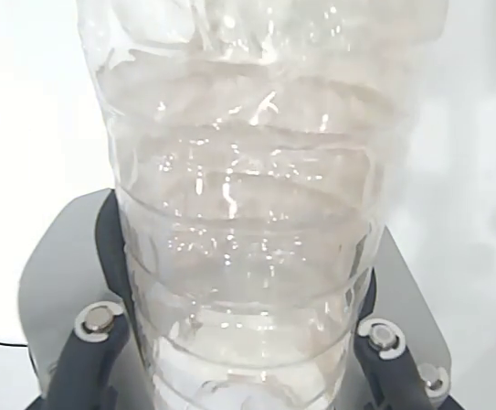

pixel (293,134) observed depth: 8 centimeters
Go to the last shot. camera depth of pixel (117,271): 10 centimeters
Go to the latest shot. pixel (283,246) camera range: 8 centimeters
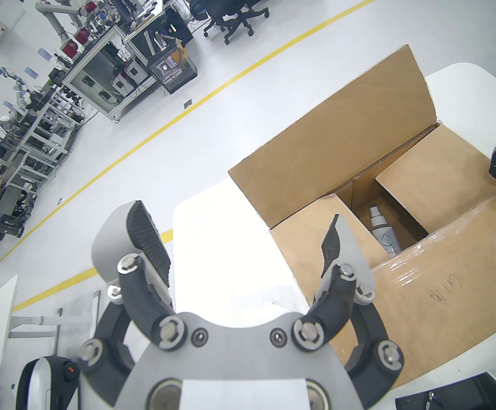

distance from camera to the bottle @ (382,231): 34 centimeters
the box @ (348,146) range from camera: 27 centimeters
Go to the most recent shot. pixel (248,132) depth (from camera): 155 centimeters
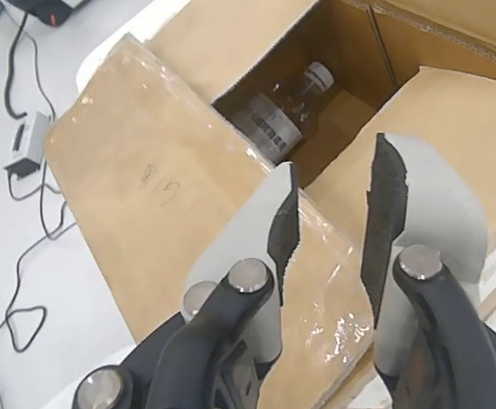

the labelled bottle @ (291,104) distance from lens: 40 centimeters
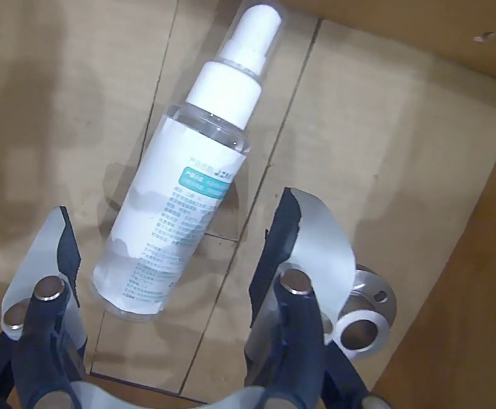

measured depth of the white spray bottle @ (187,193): 11 centimeters
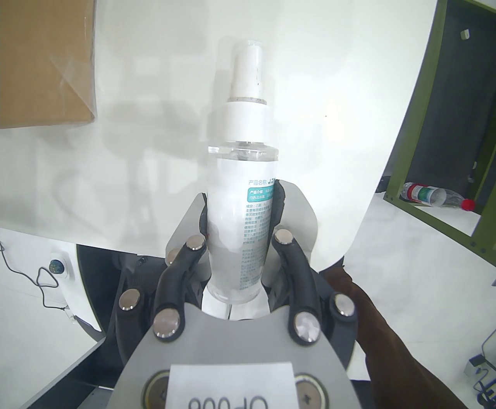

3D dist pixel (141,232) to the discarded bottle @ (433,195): 82 centimeters
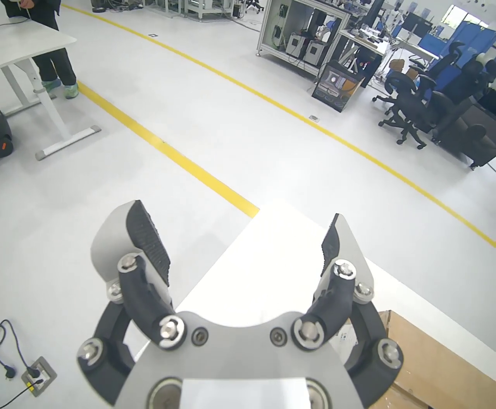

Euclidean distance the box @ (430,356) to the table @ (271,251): 37 centimeters
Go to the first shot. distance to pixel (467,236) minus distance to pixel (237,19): 8 centimeters
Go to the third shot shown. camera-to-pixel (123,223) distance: 28 centimeters
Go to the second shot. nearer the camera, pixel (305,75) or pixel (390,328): pixel (390,328)
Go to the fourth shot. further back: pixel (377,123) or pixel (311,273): pixel (377,123)
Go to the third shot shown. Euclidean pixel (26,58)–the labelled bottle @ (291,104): 227 centimeters
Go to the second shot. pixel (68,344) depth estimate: 153 centimeters
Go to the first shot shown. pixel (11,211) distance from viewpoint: 19 centimeters
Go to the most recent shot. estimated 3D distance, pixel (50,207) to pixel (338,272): 153 centimeters
